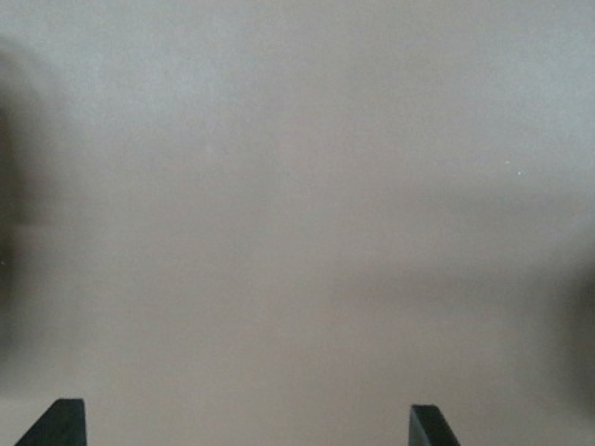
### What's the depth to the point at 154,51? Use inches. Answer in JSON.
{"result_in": 22.1}

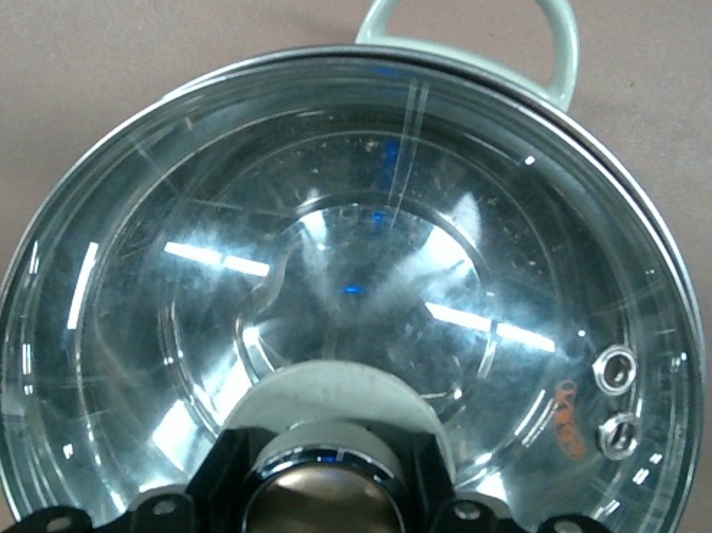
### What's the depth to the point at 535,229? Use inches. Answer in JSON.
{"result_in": 7.8}

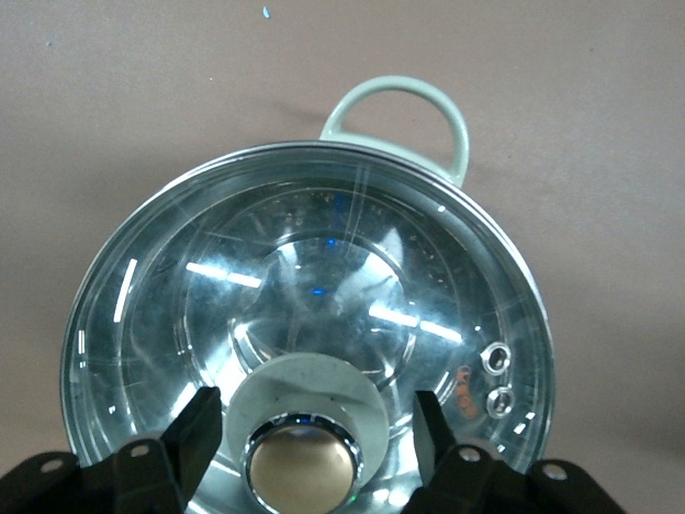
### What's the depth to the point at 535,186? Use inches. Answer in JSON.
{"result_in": 12.7}

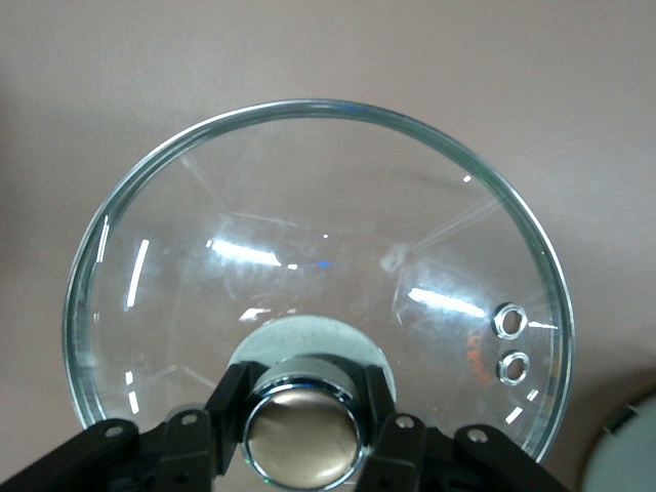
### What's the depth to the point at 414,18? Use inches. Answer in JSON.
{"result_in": 12.7}

